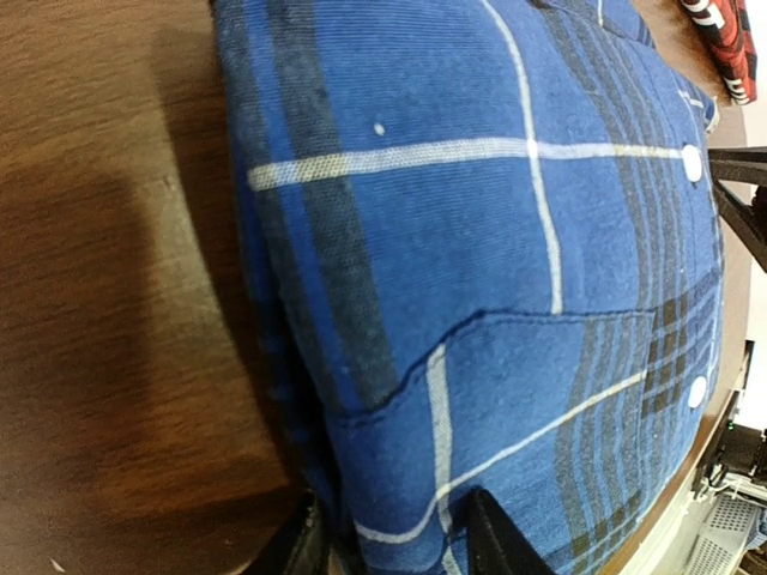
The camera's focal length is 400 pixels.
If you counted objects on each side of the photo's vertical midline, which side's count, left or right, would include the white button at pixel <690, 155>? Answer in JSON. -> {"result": "right"}
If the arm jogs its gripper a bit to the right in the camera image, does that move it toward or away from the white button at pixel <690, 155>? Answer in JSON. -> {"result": "toward"}
